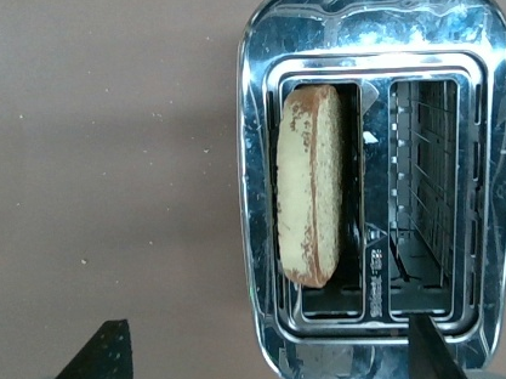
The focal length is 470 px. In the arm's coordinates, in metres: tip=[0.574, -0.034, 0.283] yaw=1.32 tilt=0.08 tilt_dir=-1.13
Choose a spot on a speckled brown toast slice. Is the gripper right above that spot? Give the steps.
Speckled brown toast slice: pixel (310, 184)
Going straight down, the gripper lands at: (285, 257)
Gap right in the image ≈ 0.012 m
Gap up in the image ≈ 0.036 m
Image right, in the arm's axes = (cos(yaw), sin(yaw)) = (cos(1.32), sin(1.32)) = (0.248, 0.969)
Image up, in the arm's axes = (-sin(yaw), cos(yaw)) = (-0.969, 0.248)
Move = gap right * image right + gap up * image up = 0.012 * (0.248, 0.969) + 0.036 * (-0.969, 0.248) = (-0.032, 0.021) m
Target = tip + move = (0.574, -0.034) + (-0.032, 0.021) = (0.542, -0.013) m
Length of the move = sqrt((-0.032)^2 + 0.021^2) = 0.038 m
Lined up (within 0.02 m)? 0.038 >= 0.02, so no
